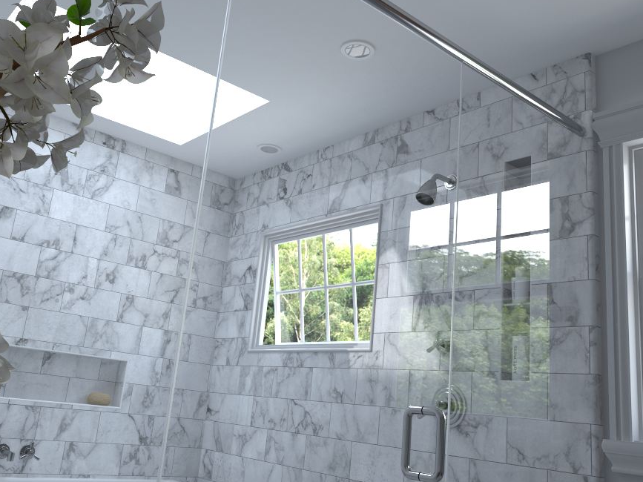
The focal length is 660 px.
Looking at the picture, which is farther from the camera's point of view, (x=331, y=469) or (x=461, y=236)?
(x=461, y=236)

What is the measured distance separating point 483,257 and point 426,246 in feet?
1.53

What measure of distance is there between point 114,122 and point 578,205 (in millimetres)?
4206

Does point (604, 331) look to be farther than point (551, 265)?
No

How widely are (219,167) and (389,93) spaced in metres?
1.77

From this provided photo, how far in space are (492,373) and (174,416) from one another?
242 centimetres

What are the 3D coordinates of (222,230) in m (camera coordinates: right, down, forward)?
(-0.93, -0.10, 6.16)

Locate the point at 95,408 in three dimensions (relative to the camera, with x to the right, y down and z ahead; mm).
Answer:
(-1676, 1239, 4857)

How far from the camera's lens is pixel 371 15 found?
576 cm

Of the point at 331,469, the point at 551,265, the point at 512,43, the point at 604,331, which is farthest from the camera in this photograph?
the point at 551,265

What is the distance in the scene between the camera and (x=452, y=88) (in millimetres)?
6134

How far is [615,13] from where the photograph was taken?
7.51 ft

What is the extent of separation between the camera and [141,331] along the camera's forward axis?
5320mm

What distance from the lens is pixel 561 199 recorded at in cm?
578

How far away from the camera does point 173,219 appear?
5.96 m

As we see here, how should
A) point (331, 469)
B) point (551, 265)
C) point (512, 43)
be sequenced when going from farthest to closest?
1. point (551, 265)
2. point (331, 469)
3. point (512, 43)

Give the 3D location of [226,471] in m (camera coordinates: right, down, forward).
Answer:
(-0.69, 1.67, 4.80)

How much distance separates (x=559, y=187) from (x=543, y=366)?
5.80 ft

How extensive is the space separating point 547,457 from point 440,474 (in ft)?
10.6

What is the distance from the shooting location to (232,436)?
16.2ft

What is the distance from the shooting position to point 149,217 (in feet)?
19.2

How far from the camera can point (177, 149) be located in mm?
6168

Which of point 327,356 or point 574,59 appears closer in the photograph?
point 574,59
